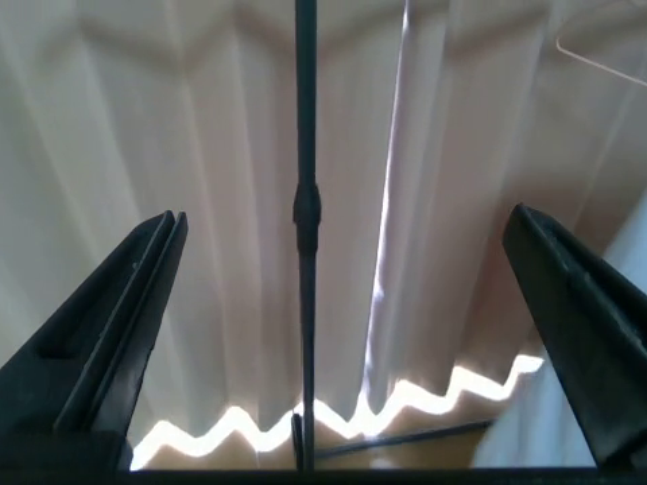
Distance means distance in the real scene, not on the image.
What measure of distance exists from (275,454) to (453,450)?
17.27 inches

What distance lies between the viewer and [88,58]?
49.9 cm

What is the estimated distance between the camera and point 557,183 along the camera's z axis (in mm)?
806

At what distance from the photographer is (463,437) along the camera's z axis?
1.113m

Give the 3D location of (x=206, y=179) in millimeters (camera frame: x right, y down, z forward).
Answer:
(-187, -99, 692)

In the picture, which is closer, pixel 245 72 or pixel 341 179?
pixel 245 72

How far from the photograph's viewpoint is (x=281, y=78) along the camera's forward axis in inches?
23.76

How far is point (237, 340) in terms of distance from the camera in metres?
0.936

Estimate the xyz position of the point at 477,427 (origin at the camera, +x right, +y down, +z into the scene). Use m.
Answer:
(0.390, 0.475, 1.134)

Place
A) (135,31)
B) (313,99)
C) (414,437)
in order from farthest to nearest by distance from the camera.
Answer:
(414,437), (135,31), (313,99)

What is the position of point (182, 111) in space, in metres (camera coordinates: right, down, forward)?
(-0.200, -0.185, 0.612)

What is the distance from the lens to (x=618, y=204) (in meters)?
0.869

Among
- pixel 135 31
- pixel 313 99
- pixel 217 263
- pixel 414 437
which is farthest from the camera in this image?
pixel 414 437

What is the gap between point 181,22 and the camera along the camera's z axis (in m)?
0.545

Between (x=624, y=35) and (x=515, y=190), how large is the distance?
27.2 centimetres

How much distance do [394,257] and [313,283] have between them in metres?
0.273

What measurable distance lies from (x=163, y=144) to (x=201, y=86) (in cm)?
9.8

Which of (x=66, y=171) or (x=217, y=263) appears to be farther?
(x=217, y=263)

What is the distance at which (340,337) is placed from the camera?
0.955m

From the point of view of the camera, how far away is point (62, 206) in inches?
26.37

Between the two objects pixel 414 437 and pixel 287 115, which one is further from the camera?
pixel 414 437

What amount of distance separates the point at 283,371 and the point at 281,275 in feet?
0.992

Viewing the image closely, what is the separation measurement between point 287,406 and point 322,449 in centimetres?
13.5
